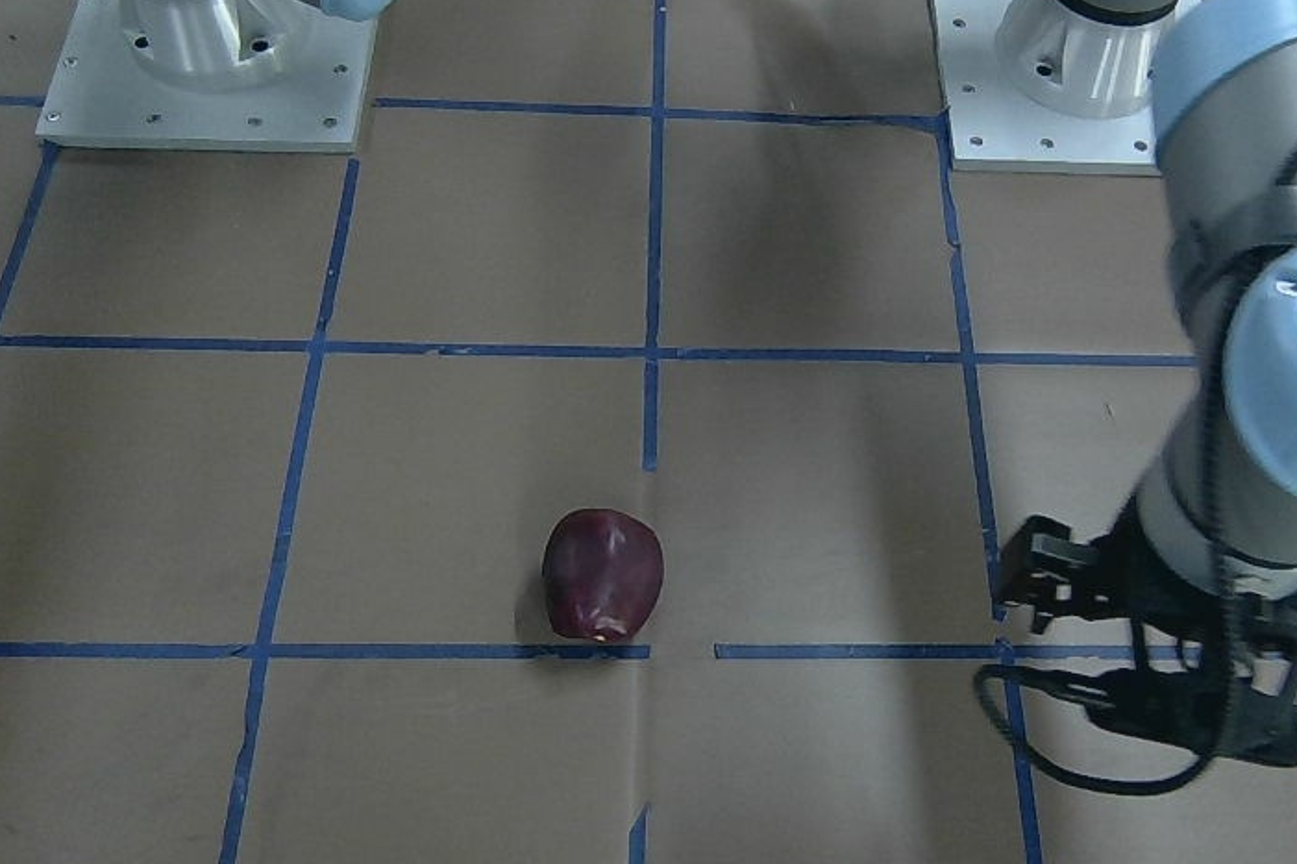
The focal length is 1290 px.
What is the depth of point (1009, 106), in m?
1.098
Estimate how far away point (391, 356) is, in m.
0.959
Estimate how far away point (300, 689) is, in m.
0.831
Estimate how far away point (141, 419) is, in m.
0.919
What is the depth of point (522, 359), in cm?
96.1
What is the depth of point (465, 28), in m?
1.129
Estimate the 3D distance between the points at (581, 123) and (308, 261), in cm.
25.5
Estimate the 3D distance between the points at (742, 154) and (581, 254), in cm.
17.0
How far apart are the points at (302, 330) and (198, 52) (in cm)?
26.3
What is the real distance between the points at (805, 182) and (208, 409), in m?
0.497
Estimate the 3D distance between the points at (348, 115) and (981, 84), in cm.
53.2
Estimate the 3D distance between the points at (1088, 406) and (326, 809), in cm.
59.8
